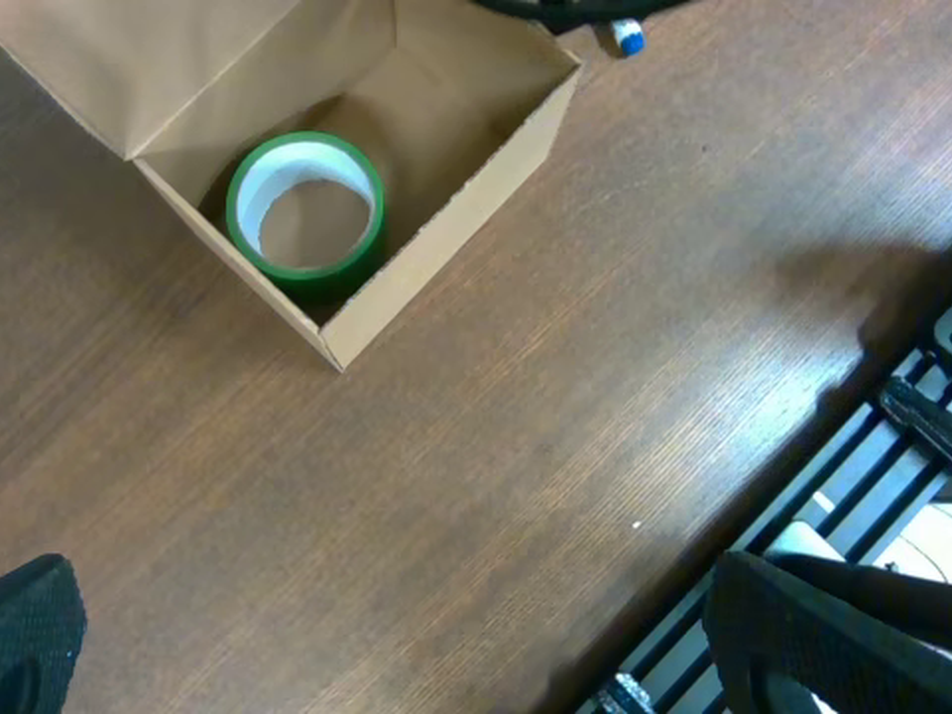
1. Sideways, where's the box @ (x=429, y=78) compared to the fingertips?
1.8 cm right
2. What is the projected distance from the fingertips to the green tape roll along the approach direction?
Around 32.6 cm
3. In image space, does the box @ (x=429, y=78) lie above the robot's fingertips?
Yes
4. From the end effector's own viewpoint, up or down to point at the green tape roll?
Up
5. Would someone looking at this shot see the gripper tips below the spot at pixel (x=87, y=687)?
No
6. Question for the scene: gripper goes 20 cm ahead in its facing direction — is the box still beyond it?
Yes
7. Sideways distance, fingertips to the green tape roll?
5.9 cm left
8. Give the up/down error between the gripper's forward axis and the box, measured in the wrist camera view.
5.1 cm up
